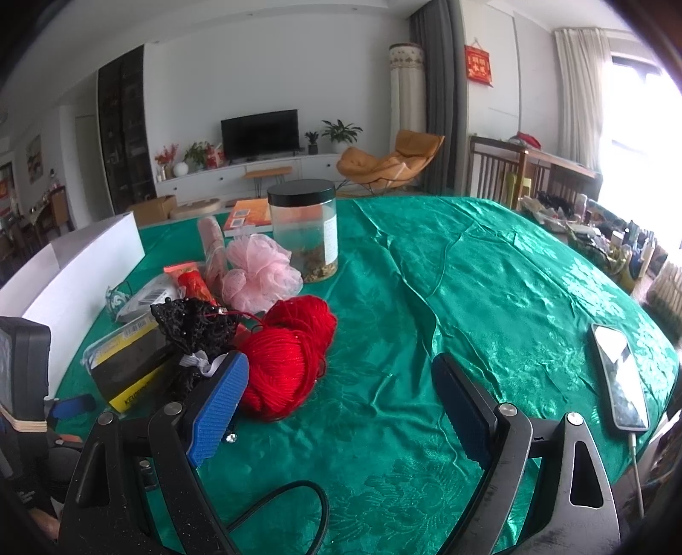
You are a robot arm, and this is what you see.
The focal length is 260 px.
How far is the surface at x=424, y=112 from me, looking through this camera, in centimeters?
225 cm
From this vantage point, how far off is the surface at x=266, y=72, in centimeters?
212 cm
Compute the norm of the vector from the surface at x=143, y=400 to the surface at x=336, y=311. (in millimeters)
219 mm
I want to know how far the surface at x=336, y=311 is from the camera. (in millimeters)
287 mm
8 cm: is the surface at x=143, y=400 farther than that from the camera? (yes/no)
yes
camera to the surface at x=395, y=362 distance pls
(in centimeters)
22 cm
